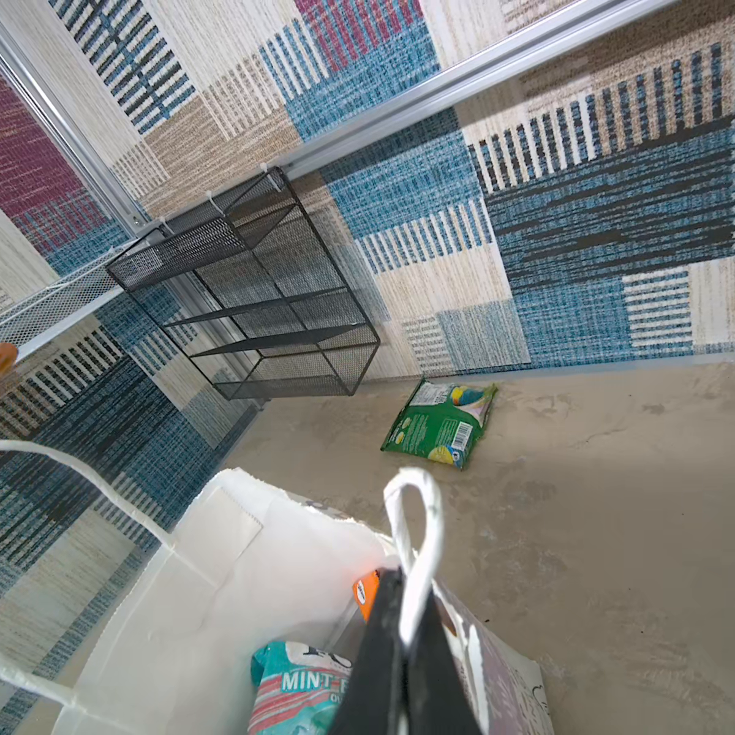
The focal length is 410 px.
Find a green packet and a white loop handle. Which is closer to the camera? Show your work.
Green packet: at (438, 427), depth ~ 57.4 cm
White loop handle: at (422, 565), depth ~ 9.0 cm
Compare the depths: 9.0 < 57.4
Closer to the camera: white loop handle
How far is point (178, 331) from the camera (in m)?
0.835
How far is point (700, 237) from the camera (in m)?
0.468
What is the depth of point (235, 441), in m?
0.871
